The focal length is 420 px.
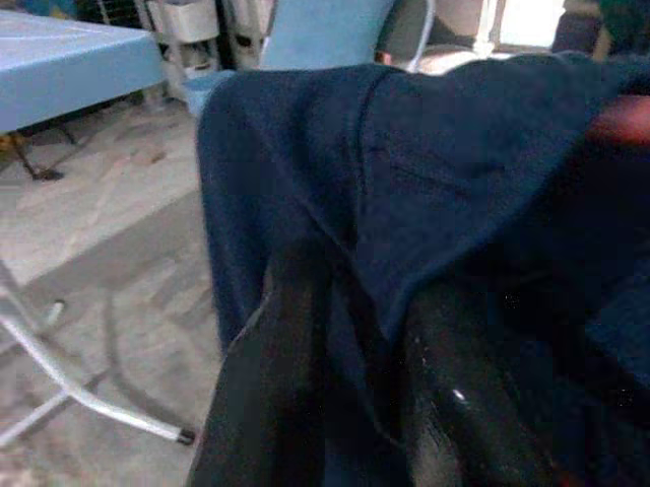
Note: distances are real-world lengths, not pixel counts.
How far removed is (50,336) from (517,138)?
1.223 metres

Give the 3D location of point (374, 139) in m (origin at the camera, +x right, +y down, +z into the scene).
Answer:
(0.010, -0.022, 0.090)

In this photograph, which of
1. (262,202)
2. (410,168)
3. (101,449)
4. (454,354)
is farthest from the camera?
(101,449)

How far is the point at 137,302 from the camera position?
109.1cm

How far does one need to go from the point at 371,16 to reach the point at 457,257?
2.709 feet

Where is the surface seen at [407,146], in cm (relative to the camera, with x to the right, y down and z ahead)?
(1.6, -1.9, 8.3)

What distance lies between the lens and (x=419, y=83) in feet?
0.272

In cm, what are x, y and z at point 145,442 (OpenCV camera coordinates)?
(-36.1, 39.7, 81.3)

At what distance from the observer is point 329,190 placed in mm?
98

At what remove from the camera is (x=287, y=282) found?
0.073 metres

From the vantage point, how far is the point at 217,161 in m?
0.109

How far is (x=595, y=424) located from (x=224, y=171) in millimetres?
107

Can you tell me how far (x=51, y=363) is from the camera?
28.53 inches

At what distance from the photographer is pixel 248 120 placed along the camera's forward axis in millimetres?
104

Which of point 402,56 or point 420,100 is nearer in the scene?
point 420,100

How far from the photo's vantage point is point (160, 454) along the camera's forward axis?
2.609 ft

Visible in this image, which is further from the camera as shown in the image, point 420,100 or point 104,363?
point 104,363

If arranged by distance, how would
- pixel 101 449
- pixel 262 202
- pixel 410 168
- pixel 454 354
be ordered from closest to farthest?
pixel 454 354
pixel 410 168
pixel 262 202
pixel 101 449

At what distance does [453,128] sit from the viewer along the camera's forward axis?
0.243 ft

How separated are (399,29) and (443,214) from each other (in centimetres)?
84.6

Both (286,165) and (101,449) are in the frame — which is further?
(101,449)

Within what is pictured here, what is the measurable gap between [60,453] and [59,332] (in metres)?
0.325

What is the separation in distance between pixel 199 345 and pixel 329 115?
97.0 centimetres
